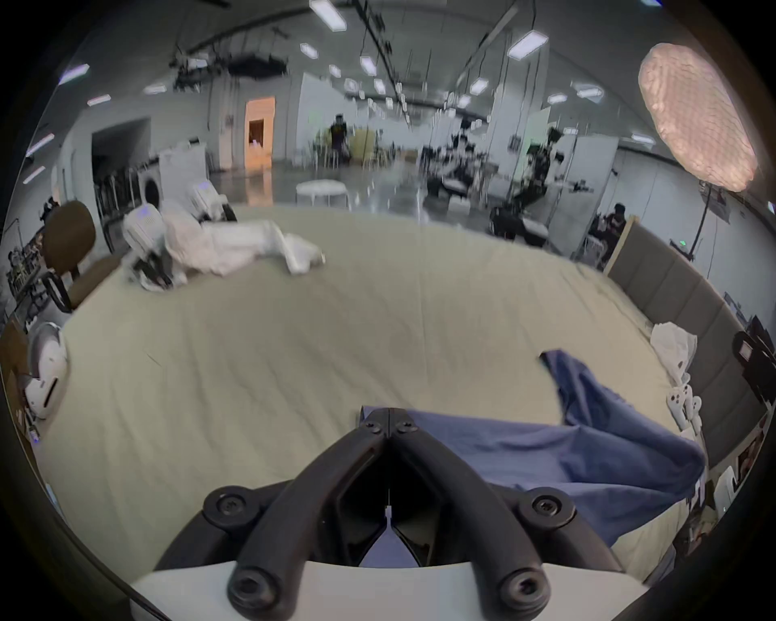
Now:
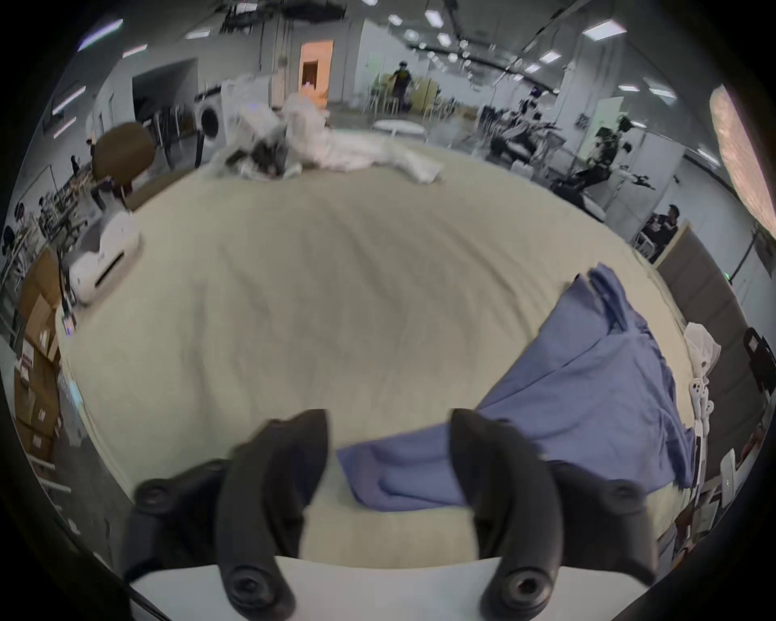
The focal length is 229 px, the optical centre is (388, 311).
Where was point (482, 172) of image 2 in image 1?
[379, 238]
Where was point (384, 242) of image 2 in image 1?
[220, 383]
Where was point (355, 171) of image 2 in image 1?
[235, 271]
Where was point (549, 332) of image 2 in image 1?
hidden
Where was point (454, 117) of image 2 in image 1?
[395, 163]
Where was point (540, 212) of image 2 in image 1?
[448, 270]
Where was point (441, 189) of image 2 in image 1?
[318, 276]
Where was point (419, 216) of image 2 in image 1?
[269, 334]
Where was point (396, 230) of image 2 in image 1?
[237, 363]
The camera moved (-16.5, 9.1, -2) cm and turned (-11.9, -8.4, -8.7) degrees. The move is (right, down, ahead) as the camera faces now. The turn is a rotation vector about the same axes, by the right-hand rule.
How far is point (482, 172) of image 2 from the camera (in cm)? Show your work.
Match in image 1: (379, 238)
Lens distortion: too large to triangulate
Depth ~ 56.7 cm
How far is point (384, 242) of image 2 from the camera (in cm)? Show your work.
Match in image 1: (220, 383)
Lens distortion: too large to triangulate
Depth ~ 27.1 cm
